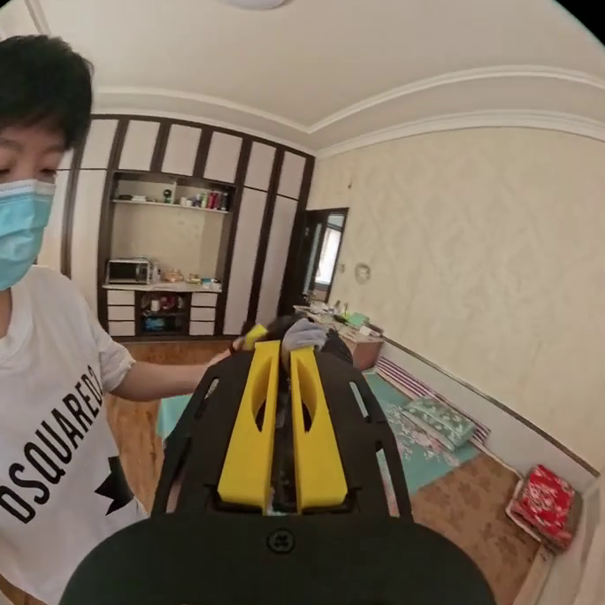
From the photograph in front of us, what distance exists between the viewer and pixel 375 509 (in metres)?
0.048

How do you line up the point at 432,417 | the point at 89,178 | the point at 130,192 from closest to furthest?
the point at 432,417 < the point at 89,178 < the point at 130,192

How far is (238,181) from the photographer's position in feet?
11.235

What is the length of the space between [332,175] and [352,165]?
435 mm

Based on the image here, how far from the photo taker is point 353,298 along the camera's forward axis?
10.248 feet

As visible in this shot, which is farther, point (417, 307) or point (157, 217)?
point (157, 217)

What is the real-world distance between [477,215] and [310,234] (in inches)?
99.53

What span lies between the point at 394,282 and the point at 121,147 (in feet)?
12.321

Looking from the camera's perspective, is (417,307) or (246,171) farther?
(246,171)

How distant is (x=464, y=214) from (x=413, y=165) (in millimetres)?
833

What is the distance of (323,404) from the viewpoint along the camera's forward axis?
81mm

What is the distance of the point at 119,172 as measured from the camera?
2.478 metres

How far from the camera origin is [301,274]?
400.2 cm

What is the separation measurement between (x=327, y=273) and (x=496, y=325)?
2327 mm

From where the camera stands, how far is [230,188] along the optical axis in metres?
3.522

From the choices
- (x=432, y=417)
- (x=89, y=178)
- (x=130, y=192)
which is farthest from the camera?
(x=130, y=192)

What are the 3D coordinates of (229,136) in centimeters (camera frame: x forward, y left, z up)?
(316.4, 98.1, 246.8)

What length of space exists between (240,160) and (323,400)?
4016mm

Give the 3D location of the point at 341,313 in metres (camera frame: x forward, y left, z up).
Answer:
(3.236, -0.514, -0.137)

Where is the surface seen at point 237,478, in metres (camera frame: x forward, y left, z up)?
(0.054, 0.017, -0.047)

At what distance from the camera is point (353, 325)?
2.878 meters

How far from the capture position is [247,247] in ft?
12.214
